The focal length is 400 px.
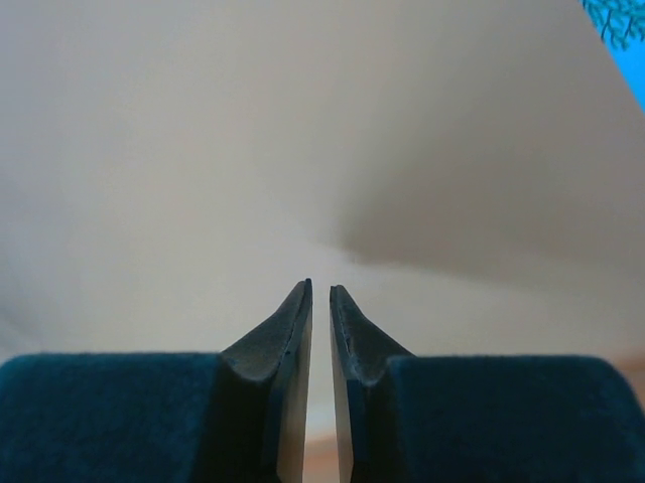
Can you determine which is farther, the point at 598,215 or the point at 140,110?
the point at 140,110

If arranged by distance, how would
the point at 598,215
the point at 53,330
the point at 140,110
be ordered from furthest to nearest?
1. the point at 53,330
2. the point at 140,110
3. the point at 598,215

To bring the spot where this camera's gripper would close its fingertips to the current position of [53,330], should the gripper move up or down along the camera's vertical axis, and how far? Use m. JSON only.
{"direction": "down", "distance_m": 0.044}

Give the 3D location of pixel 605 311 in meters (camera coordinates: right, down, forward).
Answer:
(0.090, 0.023, 0.126)

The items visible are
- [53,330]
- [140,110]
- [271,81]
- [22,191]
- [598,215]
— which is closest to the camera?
[598,215]

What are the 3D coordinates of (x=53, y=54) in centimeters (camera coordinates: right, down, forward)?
(-13.3, -9.1, 19.2)

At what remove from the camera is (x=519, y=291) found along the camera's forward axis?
0.445ft

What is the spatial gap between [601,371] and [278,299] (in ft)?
0.507

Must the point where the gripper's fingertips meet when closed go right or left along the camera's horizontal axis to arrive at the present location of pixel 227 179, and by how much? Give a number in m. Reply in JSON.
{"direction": "left", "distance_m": 0.041}

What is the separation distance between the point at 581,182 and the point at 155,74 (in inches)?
6.64

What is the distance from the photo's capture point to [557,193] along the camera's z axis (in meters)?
0.122

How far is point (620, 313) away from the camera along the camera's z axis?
4.92 inches

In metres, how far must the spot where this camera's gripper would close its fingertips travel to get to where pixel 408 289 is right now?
0.034

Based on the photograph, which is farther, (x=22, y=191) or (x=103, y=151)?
(x=22, y=191)

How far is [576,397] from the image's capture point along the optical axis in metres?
0.032

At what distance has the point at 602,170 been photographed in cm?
11.6

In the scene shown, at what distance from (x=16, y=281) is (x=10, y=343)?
69mm

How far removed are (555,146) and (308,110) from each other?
8.3 cm

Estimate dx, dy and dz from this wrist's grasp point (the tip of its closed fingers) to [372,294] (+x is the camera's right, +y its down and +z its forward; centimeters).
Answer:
(2.1, 0.3, 1.1)

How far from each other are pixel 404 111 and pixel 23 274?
0.900 feet

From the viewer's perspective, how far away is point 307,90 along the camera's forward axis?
145 mm

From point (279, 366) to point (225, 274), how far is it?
124 mm

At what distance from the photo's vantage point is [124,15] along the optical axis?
16.8 cm

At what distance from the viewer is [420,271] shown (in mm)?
148

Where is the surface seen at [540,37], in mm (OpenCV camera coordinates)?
(62, -58, 112)

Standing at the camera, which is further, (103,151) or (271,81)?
(103,151)

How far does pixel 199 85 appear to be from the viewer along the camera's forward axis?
16.3 cm
